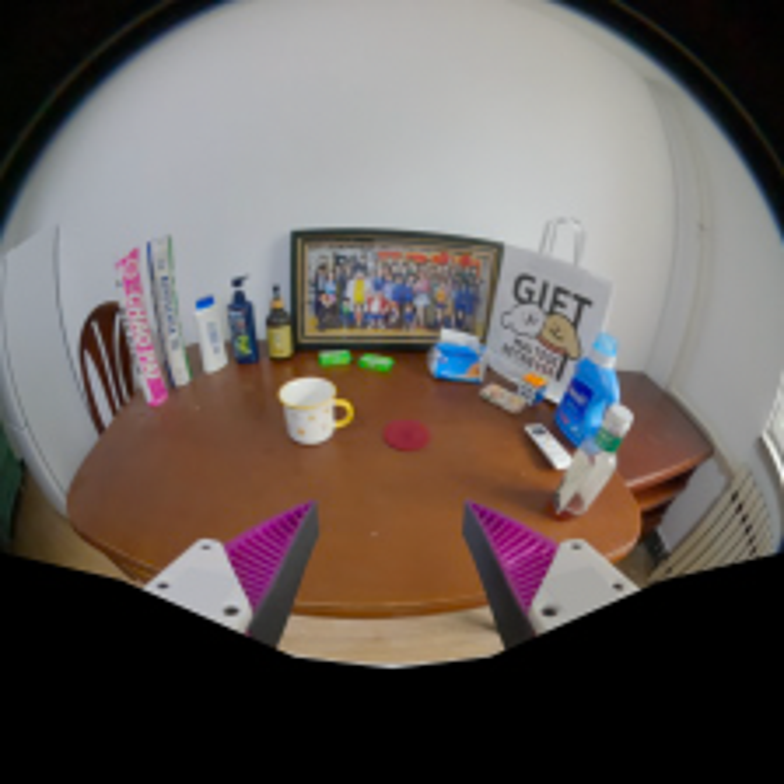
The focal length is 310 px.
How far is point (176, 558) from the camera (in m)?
0.287
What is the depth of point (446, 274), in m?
0.729
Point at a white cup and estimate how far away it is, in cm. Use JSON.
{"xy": [302, 421], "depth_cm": 47.8}
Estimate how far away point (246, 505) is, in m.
0.389
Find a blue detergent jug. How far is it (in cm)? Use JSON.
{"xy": [593, 386], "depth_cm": 49.4}
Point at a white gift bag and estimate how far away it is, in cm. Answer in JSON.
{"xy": [547, 313], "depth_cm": 63.7}
